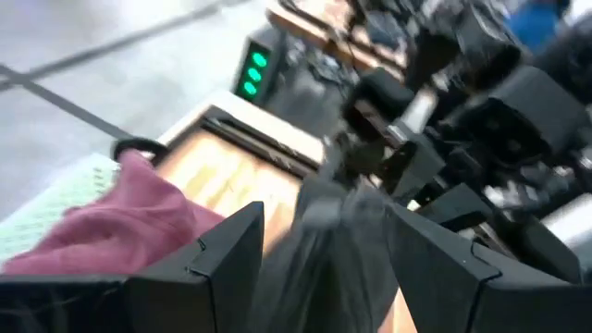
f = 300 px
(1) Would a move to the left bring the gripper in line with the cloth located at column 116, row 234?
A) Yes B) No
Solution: A) Yes
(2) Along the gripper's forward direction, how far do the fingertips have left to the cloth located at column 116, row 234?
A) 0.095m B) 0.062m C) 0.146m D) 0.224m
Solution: C) 0.146m
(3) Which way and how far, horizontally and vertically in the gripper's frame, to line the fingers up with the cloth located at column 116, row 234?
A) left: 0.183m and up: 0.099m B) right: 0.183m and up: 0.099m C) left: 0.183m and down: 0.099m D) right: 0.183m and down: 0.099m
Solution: C) left: 0.183m and down: 0.099m
